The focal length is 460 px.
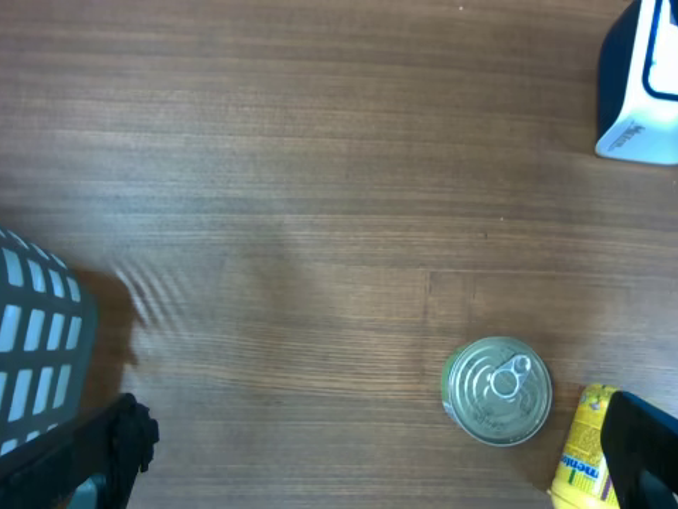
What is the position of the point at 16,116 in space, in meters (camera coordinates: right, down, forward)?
(-0.266, -0.114, 0.397)

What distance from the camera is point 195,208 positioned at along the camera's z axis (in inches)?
14.94

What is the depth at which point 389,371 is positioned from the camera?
1.153ft

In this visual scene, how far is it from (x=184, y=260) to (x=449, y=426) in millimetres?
243

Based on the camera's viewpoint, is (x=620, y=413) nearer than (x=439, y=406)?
Yes

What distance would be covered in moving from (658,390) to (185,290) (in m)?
0.384

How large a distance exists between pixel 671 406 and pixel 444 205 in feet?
0.797

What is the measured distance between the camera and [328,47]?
40.9 centimetres

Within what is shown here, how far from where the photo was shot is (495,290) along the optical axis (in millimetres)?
363

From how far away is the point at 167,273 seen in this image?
0.369m

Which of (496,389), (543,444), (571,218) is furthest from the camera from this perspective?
(571,218)

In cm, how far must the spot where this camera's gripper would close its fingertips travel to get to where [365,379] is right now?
26.3

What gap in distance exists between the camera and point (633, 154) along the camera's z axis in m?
0.374

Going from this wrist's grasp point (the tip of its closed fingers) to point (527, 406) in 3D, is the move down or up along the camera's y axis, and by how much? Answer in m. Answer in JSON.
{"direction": "down", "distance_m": 0.074}

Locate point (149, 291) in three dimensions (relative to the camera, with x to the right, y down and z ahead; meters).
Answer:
(-0.146, 0.029, 0.366)

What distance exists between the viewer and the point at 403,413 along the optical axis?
34.5 centimetres

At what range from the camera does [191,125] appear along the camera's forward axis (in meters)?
0.395

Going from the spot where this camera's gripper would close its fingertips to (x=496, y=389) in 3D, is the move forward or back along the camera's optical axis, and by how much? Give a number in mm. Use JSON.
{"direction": "forward", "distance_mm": 223}

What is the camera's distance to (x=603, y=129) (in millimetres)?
363

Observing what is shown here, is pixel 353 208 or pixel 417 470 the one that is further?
pixel 353 208

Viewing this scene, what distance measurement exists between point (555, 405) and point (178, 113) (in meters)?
0.389

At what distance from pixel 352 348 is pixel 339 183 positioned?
5.32 inches

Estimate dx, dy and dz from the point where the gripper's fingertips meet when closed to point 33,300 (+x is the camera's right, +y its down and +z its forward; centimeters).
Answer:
(-17.1, -0.9, 16.4)

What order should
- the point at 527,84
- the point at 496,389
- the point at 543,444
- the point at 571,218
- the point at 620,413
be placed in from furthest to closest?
1. the point at 527,84
2. the point at 571,218
3. the point at 543,444
4. the point at 496,389
5. the point at 620,413

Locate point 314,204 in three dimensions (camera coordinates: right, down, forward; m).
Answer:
(-0.020, -0.041, 0.379)

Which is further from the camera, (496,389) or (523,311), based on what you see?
(523,311)

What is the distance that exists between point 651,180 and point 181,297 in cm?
41.0
